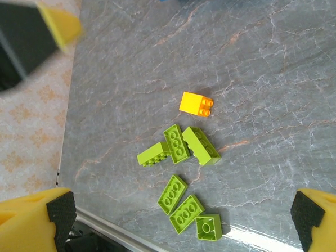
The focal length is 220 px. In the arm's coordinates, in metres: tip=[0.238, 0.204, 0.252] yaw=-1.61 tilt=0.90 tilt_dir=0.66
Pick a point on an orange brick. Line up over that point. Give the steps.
Orange brick: pixel (196, 104)
Going straight down, the gripper lands at: (300, 171)
Error right in the picture ≈ -0.132 m
Error up in the picture ≈ 0.099 m
Picture right, in the arm's axes = (cos(yaw), sin(yaw)) = (cos(-1.61), sin(-1.61)) = (-0.039, -0.999)
Picture up, in the arm's axes = (-sin(yaw), cos(yaw)) = (0.999, -0.039)
Move = error right × picture right + error up × picture up = -0.132 × (-0.039, -0.999) + 0.099 × (0.999, -0.039) = (0.104, 0.128) m
New position = tip + move = (0.238, 0.204) + (0.104, 0.128) = (0.342, 0.332) m
Length of the move = √(0.104² + 0.128²) = 0.165 m
Already lined up (within 0.02 m)? 0.165 ≥ 0.02, so no
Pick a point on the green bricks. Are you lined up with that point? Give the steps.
Green bricks: pixel (177, 142)
Going straight down, the gripper lands at: (300, 171)
Error right in the picture ≈ -0.187 m
Error up in the picture ≈ 0.042 m
Picture right, in the arm's axes = (cos(yaw), sin(yaw)) = (cos(-1.61), sin(-1.61)) = (-0.039, -0.999)
Picture up, in the arm's axes = (-sin(yaw), cos(yaw)) = (0.999, -0.039)
Move = error right × picture right + error up × picture up = -0.187 × (-0.039, -0.999) + 0.042 × (0.999, -0.039) = (0.049, 0.185) m
New position = tip + move = (0.238, 0.204) + (0.049, 0.185) = (0.287, 0.389) m
Length of the move = √(0.049² + 0.185²) = 0.191 m
Lined up (within 0.02 m)? 0.191 ≥ 0.02, so no
